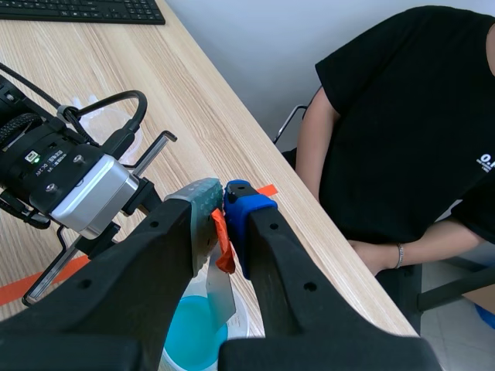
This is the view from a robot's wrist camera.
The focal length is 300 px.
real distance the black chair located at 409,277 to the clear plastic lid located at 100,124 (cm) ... 139
